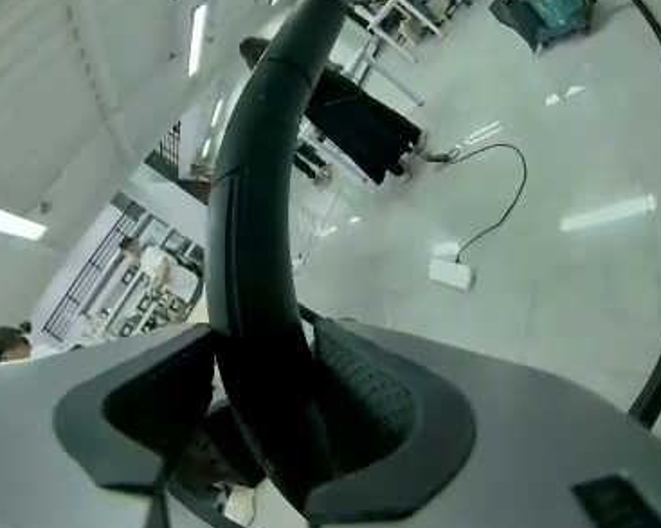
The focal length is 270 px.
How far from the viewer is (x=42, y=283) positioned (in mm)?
2844

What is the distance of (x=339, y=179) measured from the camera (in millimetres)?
3168

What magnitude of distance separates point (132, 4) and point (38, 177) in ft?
7.04

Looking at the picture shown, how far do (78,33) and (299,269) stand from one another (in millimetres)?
3030

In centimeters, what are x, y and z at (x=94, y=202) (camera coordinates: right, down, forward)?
(-360.9, -76.2, 316.0)

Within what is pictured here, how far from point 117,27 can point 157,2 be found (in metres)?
0.62

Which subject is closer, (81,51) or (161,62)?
(81,51)

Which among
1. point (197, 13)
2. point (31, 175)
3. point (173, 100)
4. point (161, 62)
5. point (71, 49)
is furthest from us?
point (173, 100)

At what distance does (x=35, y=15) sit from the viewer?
2.080 feet

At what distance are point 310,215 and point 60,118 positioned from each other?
304.8 centimetres

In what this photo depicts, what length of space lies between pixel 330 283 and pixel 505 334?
4.357 ft

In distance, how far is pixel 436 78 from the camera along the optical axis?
7.373 feet

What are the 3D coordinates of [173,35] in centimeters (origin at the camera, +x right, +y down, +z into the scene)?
(-196.7, -295.0, 234.1)

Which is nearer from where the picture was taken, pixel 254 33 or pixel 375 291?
pixel 375 291

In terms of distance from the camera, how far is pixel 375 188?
2.30m

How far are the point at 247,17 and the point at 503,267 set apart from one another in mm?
5510

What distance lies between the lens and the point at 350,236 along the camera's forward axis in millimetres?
2231

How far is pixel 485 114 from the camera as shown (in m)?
1.48

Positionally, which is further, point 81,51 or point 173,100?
point 173,100

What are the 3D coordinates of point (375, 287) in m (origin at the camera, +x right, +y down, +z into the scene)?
(0.261, 0.138, 1.656)

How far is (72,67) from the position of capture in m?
1.31

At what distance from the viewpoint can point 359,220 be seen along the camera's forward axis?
2252mm

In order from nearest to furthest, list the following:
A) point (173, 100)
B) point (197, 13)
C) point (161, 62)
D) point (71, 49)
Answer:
point (71, 49)
point (197, 13)
point (161, 62)
point (173, 100)
